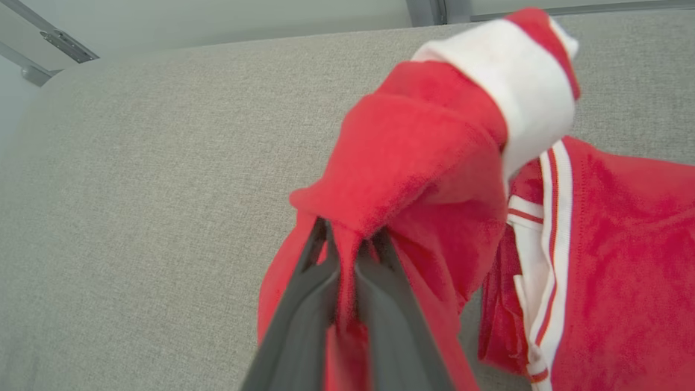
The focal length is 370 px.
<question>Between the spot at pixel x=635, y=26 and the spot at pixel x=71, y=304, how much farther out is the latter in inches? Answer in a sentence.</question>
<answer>Measured from the camera, the spot at pixel x=71, y=304 sits behind the spot at pixel x=635, y=26 by 3.4 in.</answer>
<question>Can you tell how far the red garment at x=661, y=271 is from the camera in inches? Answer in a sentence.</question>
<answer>The red garment at x=661, y=271 lies at roughly 7.0 in from the camera.</answer>
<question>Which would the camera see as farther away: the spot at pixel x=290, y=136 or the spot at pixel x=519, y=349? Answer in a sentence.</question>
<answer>Out of the spot at pixel x=290, y=136 and the spot at pixel x=519, y=349, the one further from the camera is the spot at pixel x=290, y=136.</answer>
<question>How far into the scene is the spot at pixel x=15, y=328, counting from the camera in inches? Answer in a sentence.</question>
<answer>The camera is separated from the spot at pixel x=15, y=328 by 14.7 in.</answer>
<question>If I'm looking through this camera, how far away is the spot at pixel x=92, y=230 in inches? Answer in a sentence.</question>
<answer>The spot at pixel x=92, y=230 lies at roughly 14.4 in from the camera.</answer>
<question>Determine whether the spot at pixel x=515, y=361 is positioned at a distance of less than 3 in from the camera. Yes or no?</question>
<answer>No.</answer>
